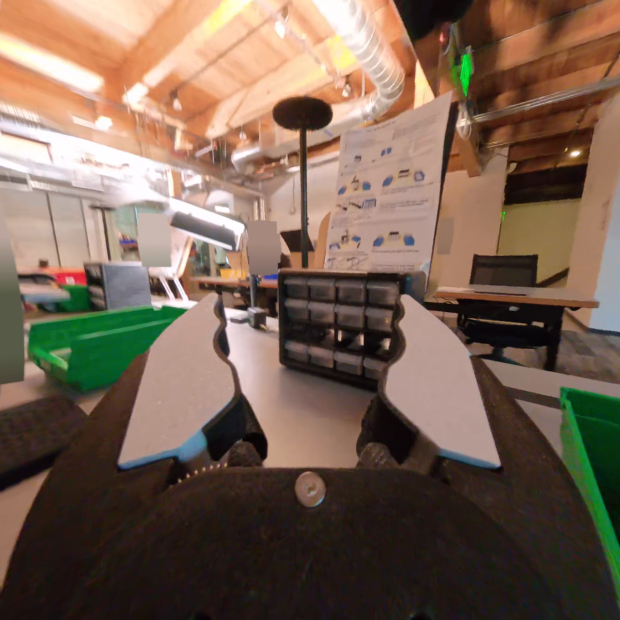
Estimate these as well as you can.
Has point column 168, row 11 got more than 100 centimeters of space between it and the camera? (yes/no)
Yes.
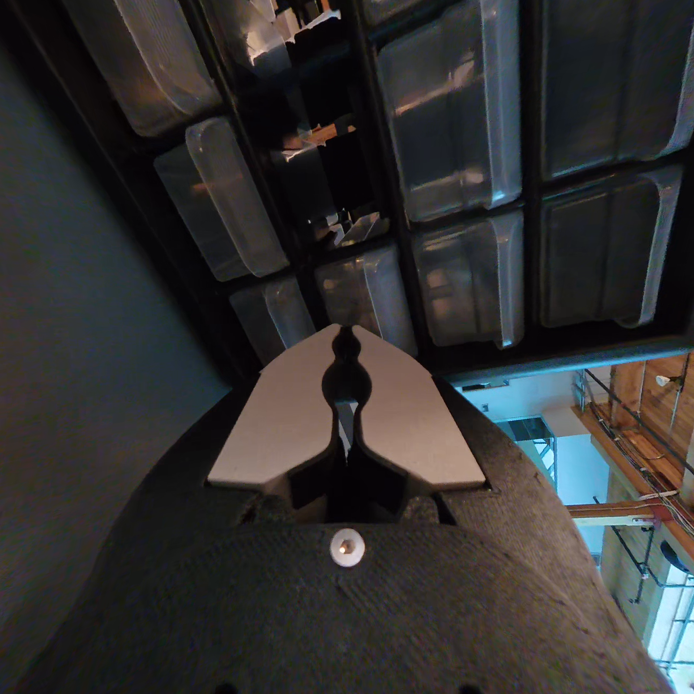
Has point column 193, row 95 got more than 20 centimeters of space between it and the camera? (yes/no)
No.
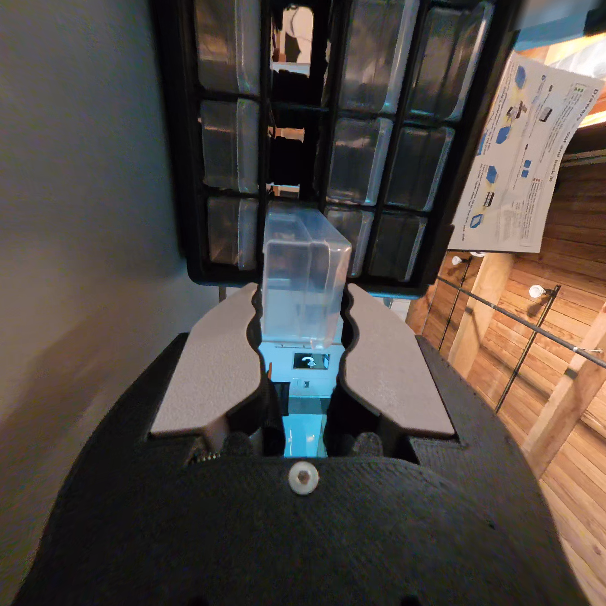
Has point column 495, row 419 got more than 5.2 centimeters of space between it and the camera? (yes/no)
Yes.
